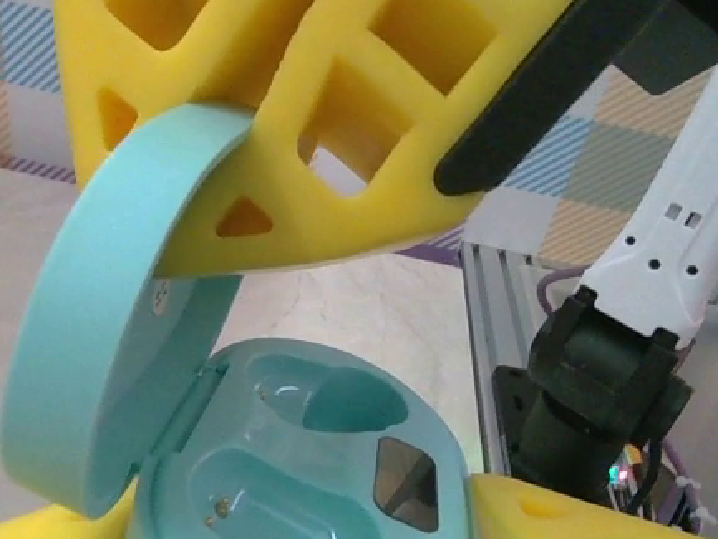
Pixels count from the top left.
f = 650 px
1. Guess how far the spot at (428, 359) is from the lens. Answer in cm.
55.8 cm.
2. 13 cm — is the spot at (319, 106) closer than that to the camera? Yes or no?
yes
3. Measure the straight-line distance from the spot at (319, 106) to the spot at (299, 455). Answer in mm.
My estimate is 41 mm.
